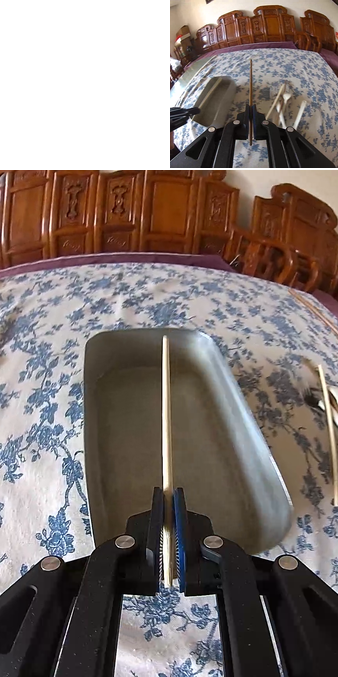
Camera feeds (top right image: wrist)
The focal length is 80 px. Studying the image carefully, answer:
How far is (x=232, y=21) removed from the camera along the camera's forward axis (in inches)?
40.26

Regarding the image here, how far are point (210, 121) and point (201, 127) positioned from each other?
0.045 metres

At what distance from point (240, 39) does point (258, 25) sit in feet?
1.280

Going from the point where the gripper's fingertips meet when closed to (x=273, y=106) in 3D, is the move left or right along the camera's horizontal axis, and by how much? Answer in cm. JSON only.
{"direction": "right", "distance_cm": 6.3}

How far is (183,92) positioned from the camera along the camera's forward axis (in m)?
0.381

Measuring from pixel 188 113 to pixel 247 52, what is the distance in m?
0.558

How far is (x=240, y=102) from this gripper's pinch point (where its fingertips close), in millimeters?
153

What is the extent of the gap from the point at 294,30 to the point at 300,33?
1.041ft

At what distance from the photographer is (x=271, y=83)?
0.316 metres

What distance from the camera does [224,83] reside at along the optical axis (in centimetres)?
34.0

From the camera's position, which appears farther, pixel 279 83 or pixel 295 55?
pixel 295 55

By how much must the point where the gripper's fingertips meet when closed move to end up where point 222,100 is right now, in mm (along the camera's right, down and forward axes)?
(-89, 8, 90)

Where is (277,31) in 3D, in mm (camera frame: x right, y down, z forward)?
(368, -793, 975)

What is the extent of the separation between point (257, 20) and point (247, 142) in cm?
139.2

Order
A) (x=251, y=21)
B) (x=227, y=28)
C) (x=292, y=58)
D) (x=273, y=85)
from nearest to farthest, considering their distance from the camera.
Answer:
(x=273, y=85) < (x=292, y=58) < (x=251, y=21) < (x=227, y=28)

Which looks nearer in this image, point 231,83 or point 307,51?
point 231,83

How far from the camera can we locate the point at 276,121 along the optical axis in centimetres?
20.3

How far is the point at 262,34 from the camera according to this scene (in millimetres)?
1066

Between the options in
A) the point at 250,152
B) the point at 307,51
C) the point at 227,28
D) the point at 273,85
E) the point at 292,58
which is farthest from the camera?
the point at 227,28

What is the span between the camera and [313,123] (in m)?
0.169

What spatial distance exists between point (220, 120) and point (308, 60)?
55.2 centimetres

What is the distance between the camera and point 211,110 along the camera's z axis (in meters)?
0.263

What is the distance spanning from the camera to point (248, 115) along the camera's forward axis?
94 mm

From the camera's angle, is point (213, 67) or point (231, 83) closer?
point (231, 83)

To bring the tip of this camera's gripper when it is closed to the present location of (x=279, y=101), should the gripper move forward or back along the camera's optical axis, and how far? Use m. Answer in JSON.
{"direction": "forward", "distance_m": 0.104}

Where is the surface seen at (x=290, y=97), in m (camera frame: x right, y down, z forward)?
(0.128, 0.047, 0.251)

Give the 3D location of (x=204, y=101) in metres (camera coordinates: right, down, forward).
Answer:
(-0.200, 0.069, 0.276)
